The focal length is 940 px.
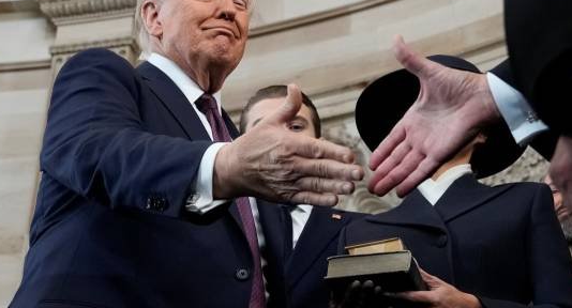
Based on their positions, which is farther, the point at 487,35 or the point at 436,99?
the point at 487,35

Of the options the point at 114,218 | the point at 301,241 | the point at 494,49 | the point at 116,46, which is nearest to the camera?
the point at 114,218

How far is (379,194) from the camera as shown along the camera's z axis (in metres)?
1.48

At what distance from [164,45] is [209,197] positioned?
2.87ft

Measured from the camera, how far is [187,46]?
7.48 feet

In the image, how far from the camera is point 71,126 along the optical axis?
1.80m

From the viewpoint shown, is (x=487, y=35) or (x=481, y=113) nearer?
(x=481, y=113)

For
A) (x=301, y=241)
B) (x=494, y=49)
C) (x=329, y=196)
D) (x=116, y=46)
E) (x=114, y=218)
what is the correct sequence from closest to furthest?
(x=329, y=196), (x=114, y=218), (x=301, y=241), (x=494, y=49), (x=116, y=46)

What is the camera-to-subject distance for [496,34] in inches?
171

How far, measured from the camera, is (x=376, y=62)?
4.81 m

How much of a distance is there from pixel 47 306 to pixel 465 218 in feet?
3.06

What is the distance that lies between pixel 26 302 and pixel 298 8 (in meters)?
3.75

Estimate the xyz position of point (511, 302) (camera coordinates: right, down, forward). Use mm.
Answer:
(462, 304, 1910)

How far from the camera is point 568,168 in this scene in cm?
94

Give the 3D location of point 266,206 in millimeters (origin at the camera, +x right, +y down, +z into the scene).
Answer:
(-47, 126, 2224)

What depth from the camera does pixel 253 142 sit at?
4.83 feet

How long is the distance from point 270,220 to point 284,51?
121 inches

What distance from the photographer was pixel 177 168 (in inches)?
61.8

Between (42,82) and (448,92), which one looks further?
(42,82)

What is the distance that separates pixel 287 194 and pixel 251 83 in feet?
12.3

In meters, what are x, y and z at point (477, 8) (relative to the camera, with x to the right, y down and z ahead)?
(0.94, -0.72, 4.57)

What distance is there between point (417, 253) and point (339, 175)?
74 centimetres

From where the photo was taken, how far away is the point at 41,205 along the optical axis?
197 centimetres
